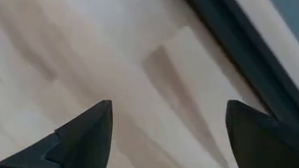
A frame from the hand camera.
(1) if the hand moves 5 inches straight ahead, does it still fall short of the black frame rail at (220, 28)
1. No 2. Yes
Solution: 1
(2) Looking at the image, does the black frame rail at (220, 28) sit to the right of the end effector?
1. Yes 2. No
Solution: 1
